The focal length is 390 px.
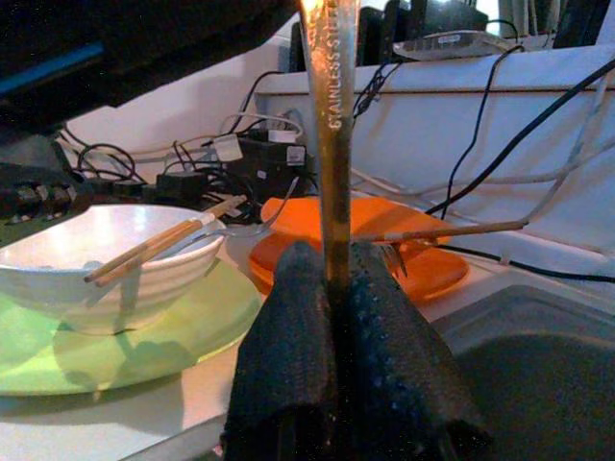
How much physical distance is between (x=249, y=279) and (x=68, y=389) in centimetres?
18.8

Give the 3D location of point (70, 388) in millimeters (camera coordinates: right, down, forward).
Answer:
(-123, 85, 201)

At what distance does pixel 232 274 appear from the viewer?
35.0 cm

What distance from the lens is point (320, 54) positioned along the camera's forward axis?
70 mm

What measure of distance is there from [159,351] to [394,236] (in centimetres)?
22.3

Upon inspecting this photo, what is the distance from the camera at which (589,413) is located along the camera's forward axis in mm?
307

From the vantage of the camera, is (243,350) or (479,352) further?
(479,352)

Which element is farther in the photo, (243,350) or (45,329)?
(45,329)

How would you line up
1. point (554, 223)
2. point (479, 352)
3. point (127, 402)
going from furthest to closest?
point (554, 223)
point (479, 352)
point (127, 402)

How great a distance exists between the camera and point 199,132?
80.0 centimetres

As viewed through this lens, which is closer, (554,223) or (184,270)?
(184,270)

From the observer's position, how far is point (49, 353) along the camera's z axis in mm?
233

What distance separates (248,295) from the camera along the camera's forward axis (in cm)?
31.0

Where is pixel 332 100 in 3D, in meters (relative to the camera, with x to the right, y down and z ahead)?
(0.005, -0.023, 0.071)

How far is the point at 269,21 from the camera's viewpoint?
7.2cm

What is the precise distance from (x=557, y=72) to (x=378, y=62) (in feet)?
1.117

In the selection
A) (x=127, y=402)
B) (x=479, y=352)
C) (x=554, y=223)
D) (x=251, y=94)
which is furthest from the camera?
(x=251, y=94)

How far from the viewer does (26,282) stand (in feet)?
0.696

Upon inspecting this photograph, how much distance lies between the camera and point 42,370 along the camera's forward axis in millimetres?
218

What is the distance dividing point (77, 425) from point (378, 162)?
19.75 inches

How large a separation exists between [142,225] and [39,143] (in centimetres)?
24.7

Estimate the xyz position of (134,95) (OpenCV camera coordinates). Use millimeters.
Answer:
(-41, -31, 91)

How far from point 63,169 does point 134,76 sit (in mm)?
33
